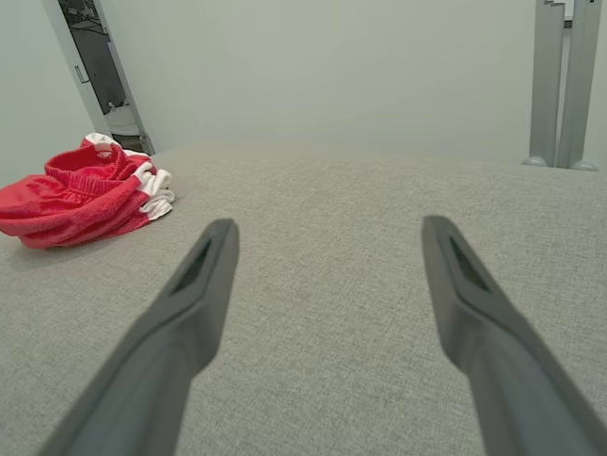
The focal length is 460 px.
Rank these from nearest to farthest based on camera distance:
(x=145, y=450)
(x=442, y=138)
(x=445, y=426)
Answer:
(x=145, y=450)
(x=445, y=426)
(x=442, y=138)

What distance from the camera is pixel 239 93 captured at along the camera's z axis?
101.9 centimetres

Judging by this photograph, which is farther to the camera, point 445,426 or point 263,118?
point 263,118

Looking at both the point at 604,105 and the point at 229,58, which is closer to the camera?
the point at 604,105

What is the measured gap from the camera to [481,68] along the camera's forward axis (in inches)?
27.69

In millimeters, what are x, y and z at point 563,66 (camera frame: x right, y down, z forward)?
(372, -231, 639)

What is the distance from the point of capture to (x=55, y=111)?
92.7cm

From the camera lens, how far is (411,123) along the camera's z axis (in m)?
0.822

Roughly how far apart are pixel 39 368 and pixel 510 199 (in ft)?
1.251

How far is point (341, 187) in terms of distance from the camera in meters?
0.455

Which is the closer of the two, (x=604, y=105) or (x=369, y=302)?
(x=369, y=302)

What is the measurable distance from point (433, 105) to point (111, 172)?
1.740ft

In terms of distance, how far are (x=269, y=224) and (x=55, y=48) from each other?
754 millimetres

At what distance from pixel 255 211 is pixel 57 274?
186 millimetres

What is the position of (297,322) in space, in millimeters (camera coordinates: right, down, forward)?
(-3, 61, 305)

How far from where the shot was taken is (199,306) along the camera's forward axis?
8.5cm

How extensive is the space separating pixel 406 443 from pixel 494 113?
0.633 metres

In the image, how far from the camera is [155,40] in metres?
1.079

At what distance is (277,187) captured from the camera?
48.1 centimetres

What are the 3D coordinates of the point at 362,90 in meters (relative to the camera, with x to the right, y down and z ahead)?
(0.110, -0.254, 0.843)

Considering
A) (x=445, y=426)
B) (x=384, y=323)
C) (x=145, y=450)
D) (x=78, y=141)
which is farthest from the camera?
(x=78, y=141)

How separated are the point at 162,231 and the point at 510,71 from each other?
560mm

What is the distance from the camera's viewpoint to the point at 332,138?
936 millimetres
